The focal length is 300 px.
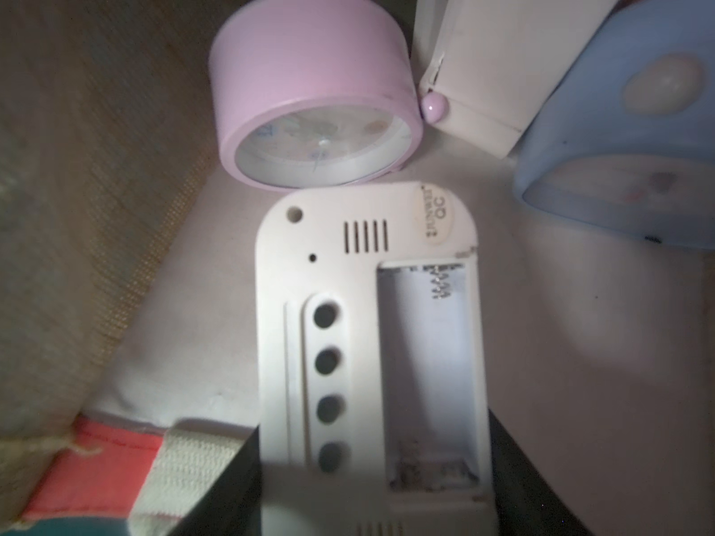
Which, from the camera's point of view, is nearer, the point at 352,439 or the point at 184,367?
the point at 352,439

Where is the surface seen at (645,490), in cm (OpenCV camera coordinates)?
(13.1, 9.4, 13.3)

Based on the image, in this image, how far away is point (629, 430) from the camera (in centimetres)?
13.7

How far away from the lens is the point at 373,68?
3.92 inches

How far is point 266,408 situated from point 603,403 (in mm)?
158

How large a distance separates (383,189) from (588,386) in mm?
144

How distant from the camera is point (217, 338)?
0.133 meters

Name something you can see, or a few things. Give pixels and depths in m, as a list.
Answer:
- white alarm clock [357,278]: 0.067 m

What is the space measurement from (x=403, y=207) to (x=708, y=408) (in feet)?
0.588

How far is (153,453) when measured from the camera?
120 millimetres

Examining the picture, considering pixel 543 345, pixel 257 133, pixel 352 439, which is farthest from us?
pixel 543 345

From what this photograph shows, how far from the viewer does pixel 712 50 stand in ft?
0.235

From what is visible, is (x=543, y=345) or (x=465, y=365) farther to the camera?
(x=543, y=345)

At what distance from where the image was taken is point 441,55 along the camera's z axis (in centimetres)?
11.4

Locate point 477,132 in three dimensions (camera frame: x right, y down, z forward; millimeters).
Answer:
(56, -59, 138)

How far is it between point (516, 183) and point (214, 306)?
140 millimetres

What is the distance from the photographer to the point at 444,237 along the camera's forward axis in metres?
0.067

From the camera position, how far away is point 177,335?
13.3cm
